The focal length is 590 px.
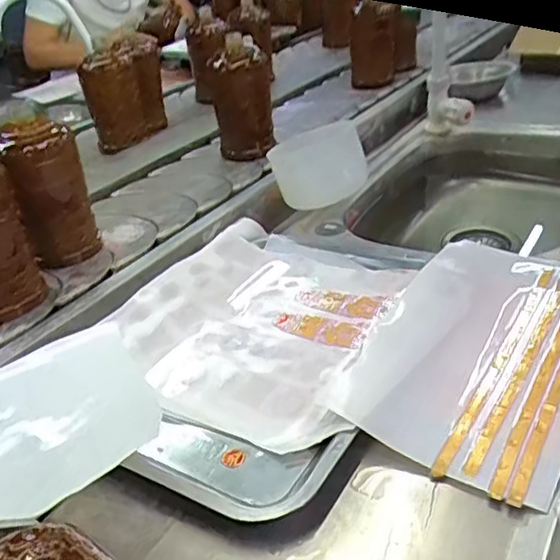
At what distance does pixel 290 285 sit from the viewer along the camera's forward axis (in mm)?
651

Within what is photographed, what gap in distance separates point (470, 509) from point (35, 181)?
0.554 metres

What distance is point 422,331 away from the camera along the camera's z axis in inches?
21.09

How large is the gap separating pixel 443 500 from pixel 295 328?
233 millimetres

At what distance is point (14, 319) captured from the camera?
0.613 meters

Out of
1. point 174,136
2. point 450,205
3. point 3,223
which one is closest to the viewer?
point 3,223

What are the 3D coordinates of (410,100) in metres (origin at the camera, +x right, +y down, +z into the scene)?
(0.295, -0.404, 1.341)

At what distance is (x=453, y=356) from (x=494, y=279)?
6.08 inches

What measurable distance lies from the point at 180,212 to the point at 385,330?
393mm

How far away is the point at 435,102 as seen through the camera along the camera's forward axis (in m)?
1.177

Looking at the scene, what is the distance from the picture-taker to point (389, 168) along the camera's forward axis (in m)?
1.145

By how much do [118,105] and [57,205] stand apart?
41.0 centimetres

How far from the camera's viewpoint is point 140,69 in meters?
1.108

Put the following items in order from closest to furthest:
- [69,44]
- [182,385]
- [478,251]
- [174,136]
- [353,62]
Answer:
[182,385] < [478,251] < [174,136] < [353,62] < [69,44]

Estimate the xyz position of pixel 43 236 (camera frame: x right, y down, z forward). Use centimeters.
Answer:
(-27.7, -5.0, 69.6)

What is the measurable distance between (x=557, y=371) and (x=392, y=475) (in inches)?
6.46

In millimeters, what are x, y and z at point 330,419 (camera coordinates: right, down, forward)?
(37, 104, 443)

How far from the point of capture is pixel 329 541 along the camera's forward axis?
37.5 cm

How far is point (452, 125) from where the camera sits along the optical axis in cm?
121.8

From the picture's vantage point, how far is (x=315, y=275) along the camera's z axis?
2.230ft

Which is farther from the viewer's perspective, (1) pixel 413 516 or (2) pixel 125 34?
(2) pixel 125 34

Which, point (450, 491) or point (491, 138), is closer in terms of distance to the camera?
point (450, 491)
